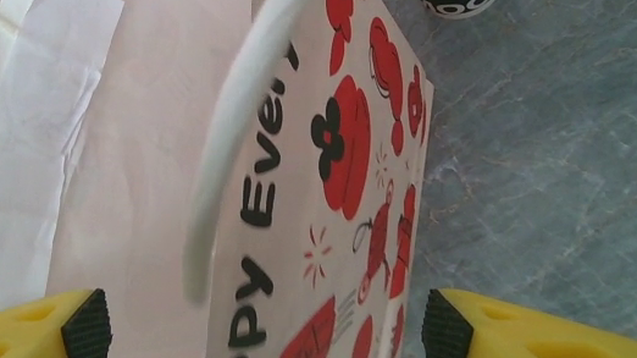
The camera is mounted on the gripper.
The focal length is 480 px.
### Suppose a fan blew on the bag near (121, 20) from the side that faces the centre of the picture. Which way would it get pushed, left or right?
left

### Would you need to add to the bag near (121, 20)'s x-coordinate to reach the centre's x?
yes

